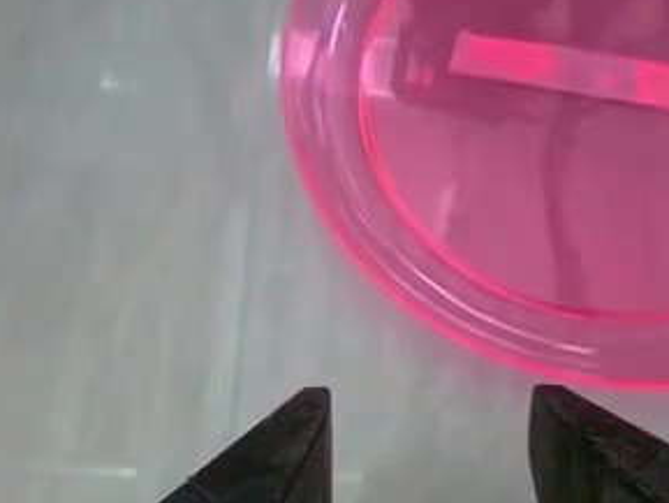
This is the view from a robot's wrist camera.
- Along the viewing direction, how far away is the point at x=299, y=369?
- ~17.8 cm
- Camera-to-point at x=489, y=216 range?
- ~18.4 cm
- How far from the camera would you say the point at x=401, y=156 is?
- ~19.1 cm
